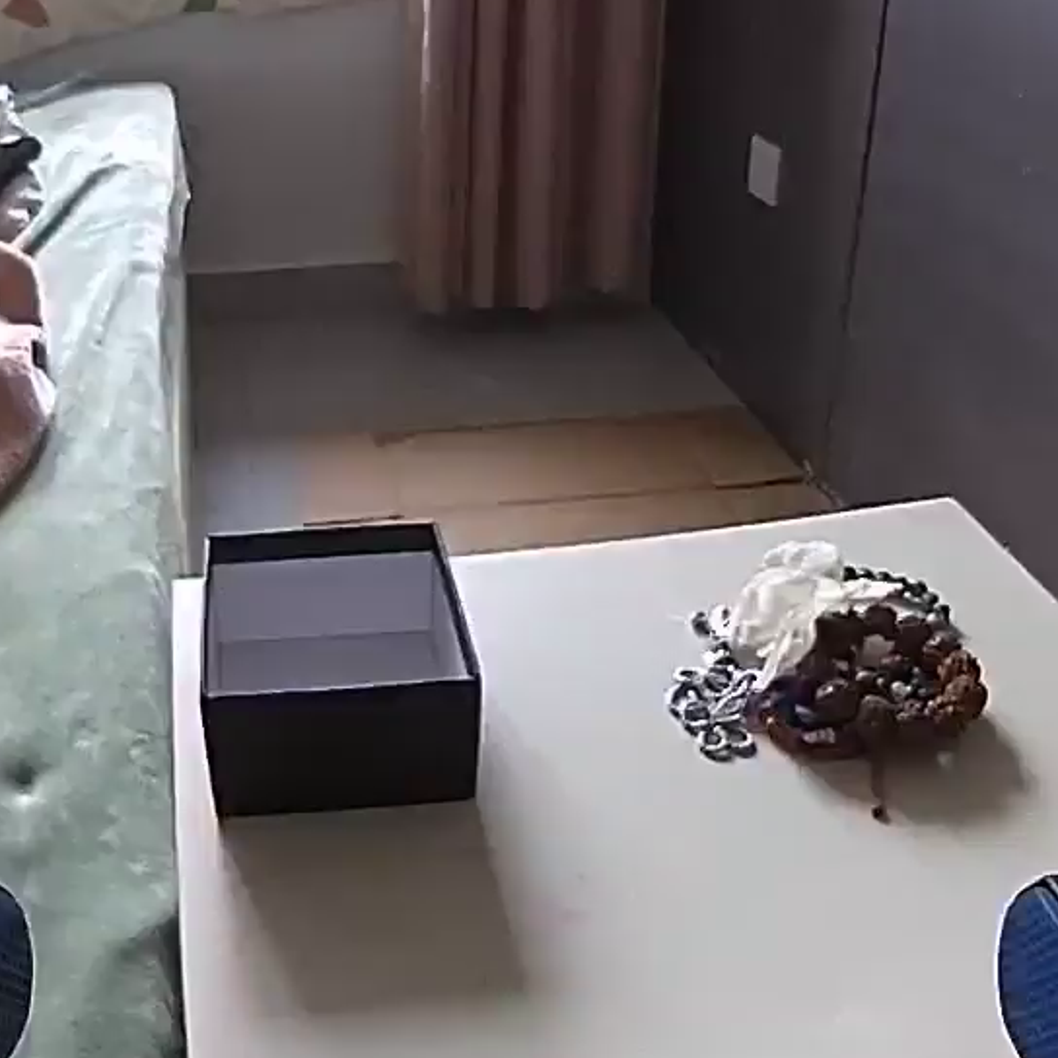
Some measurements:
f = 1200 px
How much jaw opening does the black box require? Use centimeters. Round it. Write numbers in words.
ten centimetres

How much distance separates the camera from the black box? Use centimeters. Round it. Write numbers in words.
forty-five centimetres

